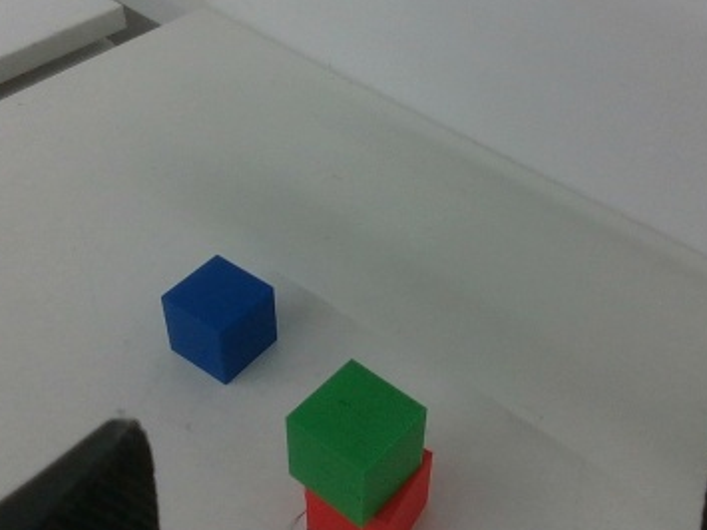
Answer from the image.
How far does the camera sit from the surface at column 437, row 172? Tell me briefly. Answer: That's 72.8 centimetres.
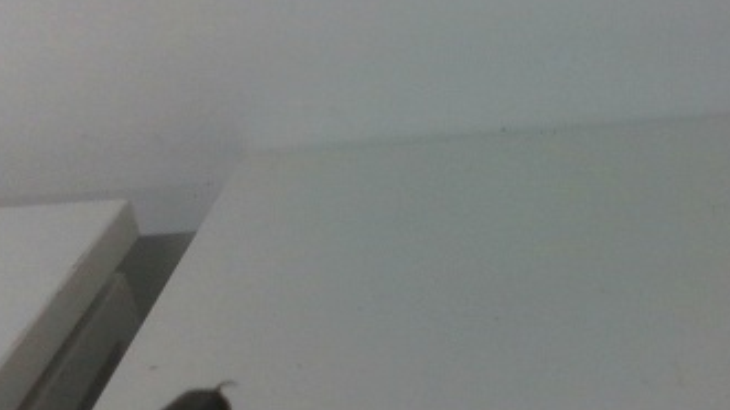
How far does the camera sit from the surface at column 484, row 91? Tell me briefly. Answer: That's 62.1 centimetres.
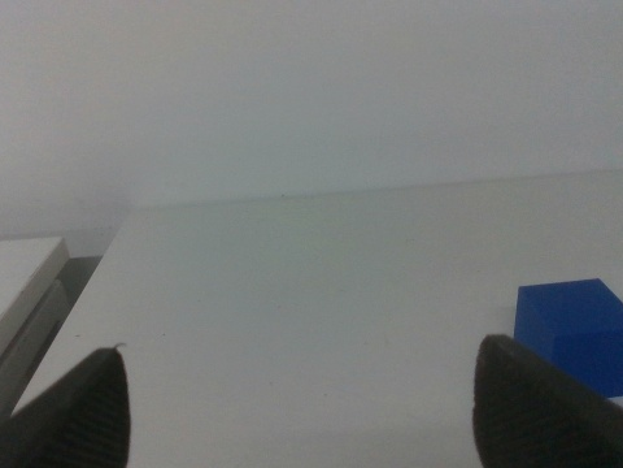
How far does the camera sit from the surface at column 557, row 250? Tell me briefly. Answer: That's 50.2 centimetres.
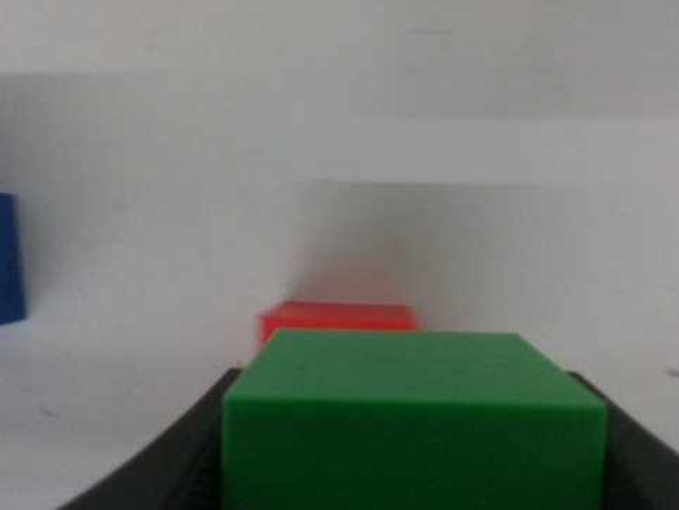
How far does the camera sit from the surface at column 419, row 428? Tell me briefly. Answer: That's 10.1 centimetres.
